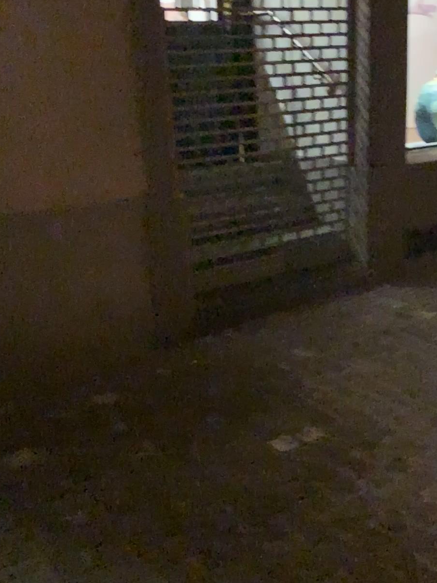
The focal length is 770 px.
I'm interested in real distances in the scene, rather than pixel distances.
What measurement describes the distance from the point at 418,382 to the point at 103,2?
202cm

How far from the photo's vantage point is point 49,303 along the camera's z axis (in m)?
3.36

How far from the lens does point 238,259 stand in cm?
405

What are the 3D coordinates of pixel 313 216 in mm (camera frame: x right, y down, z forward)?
(529, -417, 4256)

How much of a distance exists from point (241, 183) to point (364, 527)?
2.15 meters

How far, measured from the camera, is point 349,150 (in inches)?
165

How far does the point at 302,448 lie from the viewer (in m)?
2.71

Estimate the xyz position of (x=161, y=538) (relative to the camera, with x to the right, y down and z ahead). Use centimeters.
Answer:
(-17, 74, 230)

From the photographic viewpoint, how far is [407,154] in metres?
4.44

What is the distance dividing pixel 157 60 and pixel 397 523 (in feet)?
7.21

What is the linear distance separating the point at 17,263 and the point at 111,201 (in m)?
0.49

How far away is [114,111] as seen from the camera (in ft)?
11.0

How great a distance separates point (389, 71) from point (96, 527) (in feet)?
9.30

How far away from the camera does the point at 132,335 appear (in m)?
3.59

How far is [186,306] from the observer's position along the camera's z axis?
12.3 ft

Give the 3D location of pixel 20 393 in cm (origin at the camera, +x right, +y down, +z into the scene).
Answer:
(-85, 44, 333)

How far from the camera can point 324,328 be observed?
12.2 ft

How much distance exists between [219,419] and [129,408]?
400 mm
